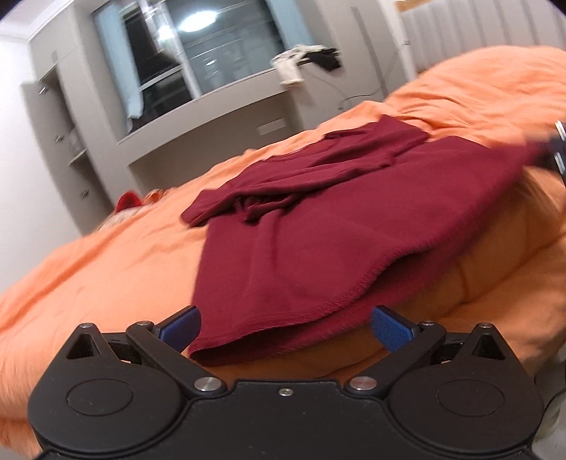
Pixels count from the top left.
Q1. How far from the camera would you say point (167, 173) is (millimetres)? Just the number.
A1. 2317

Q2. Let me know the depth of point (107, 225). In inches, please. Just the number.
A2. 36.7

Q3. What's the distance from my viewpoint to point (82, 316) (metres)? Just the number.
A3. 0.233

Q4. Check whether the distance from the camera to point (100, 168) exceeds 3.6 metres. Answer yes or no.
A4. No

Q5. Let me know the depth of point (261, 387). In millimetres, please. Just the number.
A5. 60

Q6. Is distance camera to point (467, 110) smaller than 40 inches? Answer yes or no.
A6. Yes

